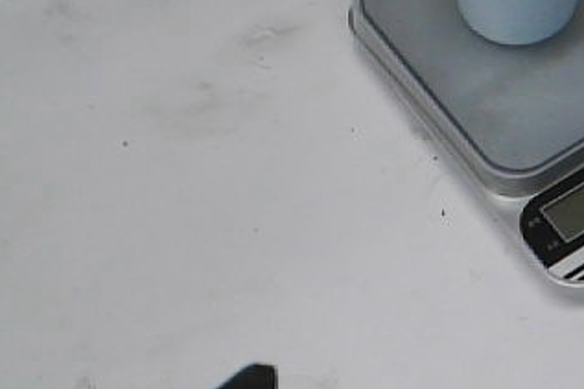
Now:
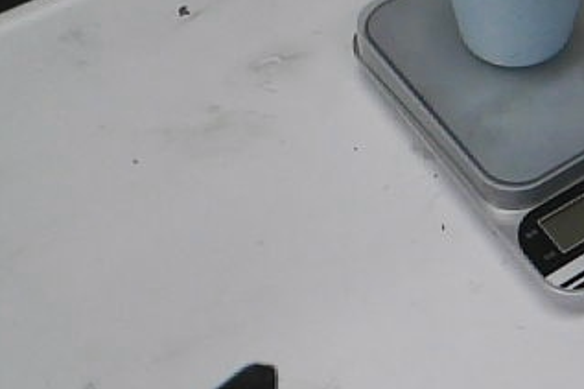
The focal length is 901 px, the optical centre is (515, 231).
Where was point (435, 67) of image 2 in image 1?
[434, 45]
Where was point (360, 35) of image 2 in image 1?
[355, 10]
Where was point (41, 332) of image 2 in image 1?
[34, 324]
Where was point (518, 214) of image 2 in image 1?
[520, 202]
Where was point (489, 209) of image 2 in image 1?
[489, 195]
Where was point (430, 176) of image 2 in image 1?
[429, 158]
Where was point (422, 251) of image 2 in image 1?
[422, 238]
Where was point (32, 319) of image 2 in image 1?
[24, 310]
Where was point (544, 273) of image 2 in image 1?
[547, 264]
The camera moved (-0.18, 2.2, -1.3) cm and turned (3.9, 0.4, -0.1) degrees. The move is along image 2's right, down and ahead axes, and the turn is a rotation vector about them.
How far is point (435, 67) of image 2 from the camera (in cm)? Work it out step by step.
Same point in image 1: (434, 45)
Lens distortion: small
With the camera's turn undone = (434, 45) rotated by (-3.9, -0.4, 0.1) degrees = (429, 108)
Parallax in y = 108 - 67 = 41 px
Pixels from centre = 108 - 231 = -123 px
Depth = (focal length * move down - pixels from centre * move ahead) / parallax = (901 * 2.2 - (-123) * (-1.3)) / 41 = (1982.2 - 159.9) / 41 = 1822.3 / 41 = 44.4 cm
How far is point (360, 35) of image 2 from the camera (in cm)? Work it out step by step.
Same point in image 1: (355, 10)
Lens distortion: small
With the camera's turn undone = (355, 10) rotated by (-3.9, -0.4, 0.1) degrees = (351, 74)
Parallax in y = 74 - 35 = 39 px
Pixels from centre = 74 - 231 = -157 px
Depth = (focal length * move down - pixels from centre * move ahead) / parallax = (901 * 2.2 - (-157) * (-1.3)) / 39 = (1982.2 - 204.1) / 39 = 1778.1 / 39 = 45.6 cm
